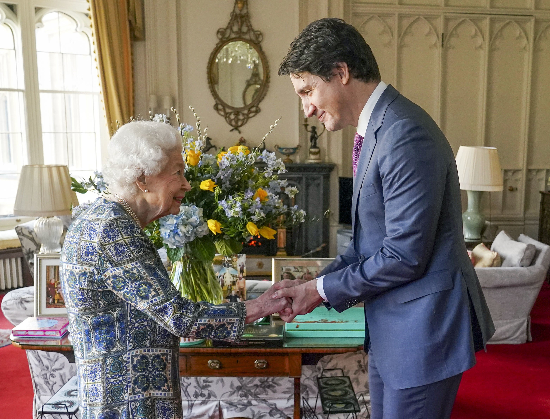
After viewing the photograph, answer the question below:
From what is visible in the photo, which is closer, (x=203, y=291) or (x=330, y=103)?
(x=330, y=103)

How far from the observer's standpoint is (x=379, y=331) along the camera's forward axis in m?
1.61

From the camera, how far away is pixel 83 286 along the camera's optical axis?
4.76 feet

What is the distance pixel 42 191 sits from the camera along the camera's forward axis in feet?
13.3

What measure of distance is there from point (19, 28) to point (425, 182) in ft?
20.3

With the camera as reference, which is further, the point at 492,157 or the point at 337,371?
the point at 492,157

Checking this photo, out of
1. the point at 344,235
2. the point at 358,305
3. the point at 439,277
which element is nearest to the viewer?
the point at 439,277

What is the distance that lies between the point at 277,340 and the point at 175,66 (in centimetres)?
520

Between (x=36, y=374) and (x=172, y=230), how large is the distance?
1.53m

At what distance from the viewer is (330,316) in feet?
8.23

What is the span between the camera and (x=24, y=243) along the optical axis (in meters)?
4.63

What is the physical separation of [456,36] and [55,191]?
547 centimetres

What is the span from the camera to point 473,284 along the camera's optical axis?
158 cm

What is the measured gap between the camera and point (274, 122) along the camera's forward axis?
721 cm

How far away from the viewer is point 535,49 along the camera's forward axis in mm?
7392

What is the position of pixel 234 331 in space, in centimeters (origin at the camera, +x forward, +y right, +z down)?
(161, -12, 35)

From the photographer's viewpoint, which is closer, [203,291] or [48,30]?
[203,291]

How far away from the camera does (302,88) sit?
5.49ft

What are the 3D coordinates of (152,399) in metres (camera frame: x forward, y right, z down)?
(1.56, -0.34, 0.53)

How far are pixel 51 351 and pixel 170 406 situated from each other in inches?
42.1

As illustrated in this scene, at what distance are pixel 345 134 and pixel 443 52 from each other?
164 cm

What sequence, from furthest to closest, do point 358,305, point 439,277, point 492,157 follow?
point 492,157 → point 358,305 → point 439,277

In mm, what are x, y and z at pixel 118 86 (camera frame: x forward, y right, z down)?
(6535, -1827, -1433)
